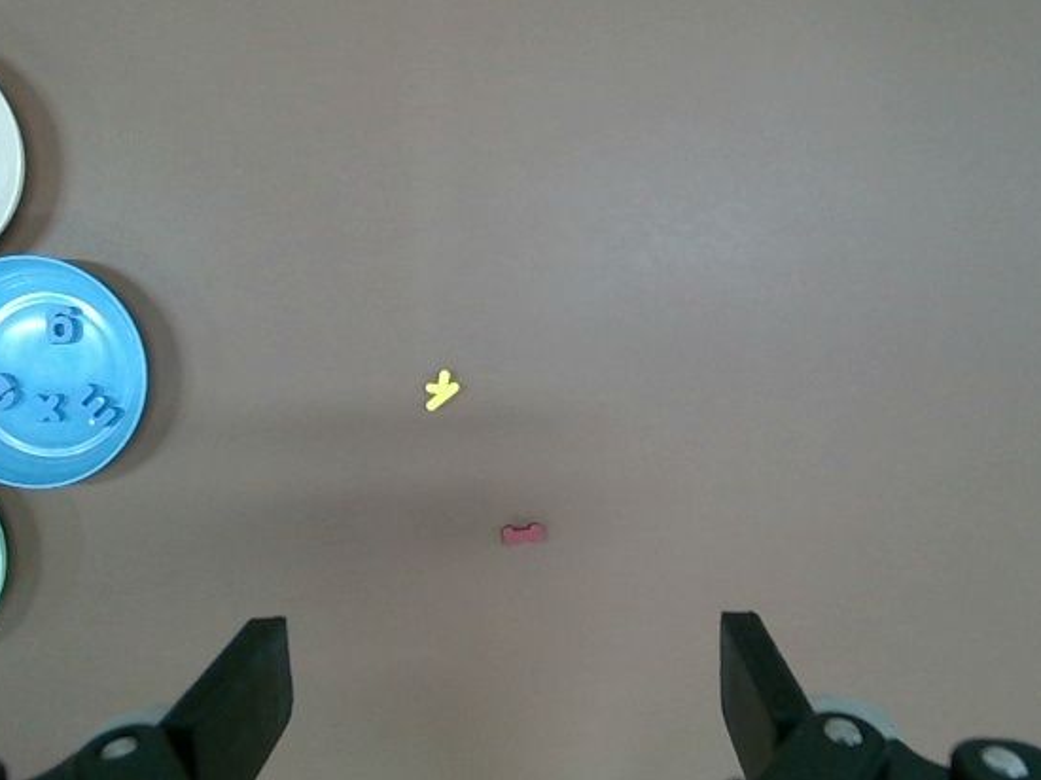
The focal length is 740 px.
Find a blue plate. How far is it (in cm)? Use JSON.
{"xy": [46, 375], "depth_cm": 63.3}
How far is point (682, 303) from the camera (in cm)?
62.7
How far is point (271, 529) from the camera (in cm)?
64.7
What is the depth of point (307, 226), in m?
0.626
